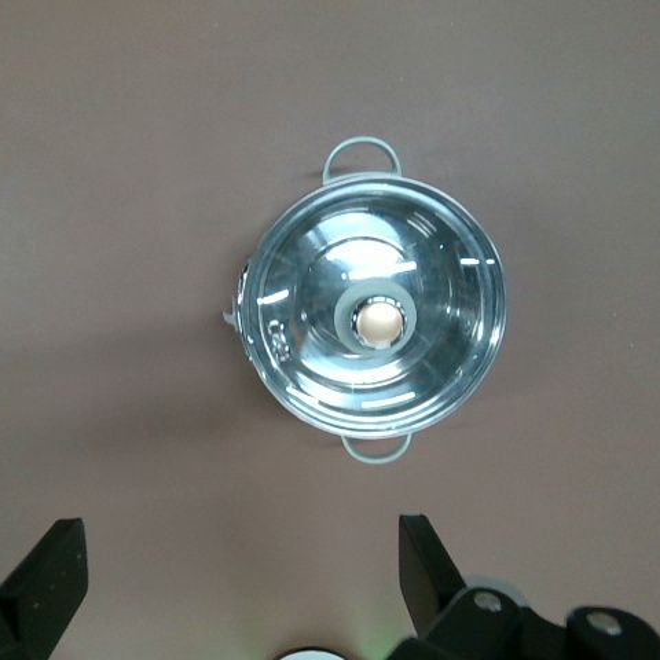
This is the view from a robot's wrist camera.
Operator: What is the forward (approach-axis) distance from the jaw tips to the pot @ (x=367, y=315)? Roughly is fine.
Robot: 267mm
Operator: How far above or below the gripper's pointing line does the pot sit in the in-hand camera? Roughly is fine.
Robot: Up: 42mm
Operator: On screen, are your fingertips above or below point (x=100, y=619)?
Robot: Above
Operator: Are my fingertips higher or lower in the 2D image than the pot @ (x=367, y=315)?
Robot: Lower
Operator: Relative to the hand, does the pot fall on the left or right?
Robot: Right
